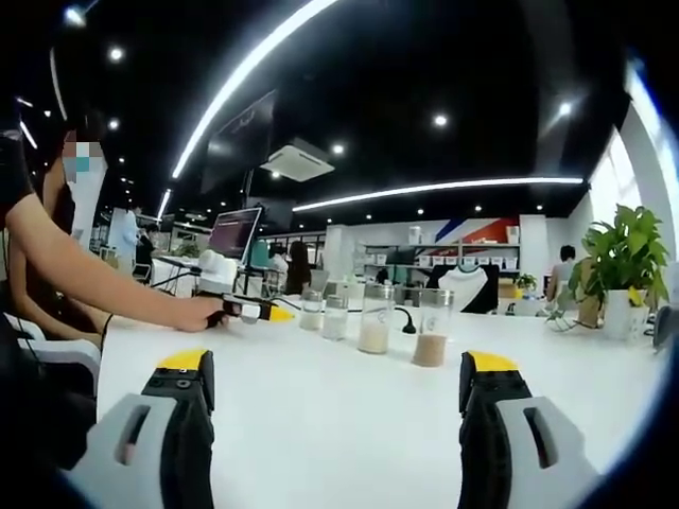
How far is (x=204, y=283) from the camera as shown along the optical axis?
0.34 m

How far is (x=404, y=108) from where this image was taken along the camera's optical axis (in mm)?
2302

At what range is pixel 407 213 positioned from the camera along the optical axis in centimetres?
585.8

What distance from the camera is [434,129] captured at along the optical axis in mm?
2583

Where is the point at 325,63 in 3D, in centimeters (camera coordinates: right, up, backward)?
(-12.5, 200.1, -170.4)

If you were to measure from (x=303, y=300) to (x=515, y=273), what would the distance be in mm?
4866

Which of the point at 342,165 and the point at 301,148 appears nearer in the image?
the point at 301,148

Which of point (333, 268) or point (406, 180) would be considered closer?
point (406, 180)

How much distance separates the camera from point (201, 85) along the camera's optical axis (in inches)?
70.04

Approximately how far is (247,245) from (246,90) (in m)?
2.48

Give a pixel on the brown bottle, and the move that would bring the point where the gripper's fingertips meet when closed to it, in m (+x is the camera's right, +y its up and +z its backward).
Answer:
(433, 329), offset (0.132, -0.057, -0.172)

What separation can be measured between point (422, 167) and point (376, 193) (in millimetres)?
1128

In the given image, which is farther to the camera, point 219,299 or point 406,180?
point 406,180

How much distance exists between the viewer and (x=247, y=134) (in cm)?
77.8

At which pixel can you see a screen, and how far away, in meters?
[237, 234], 0.854 meters

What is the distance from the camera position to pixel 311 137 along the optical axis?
312.2cm

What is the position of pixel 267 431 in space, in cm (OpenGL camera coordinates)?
(-5.5, -14.0, -13.0)

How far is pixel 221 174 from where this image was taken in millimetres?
888

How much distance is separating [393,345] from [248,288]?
6.805 feet
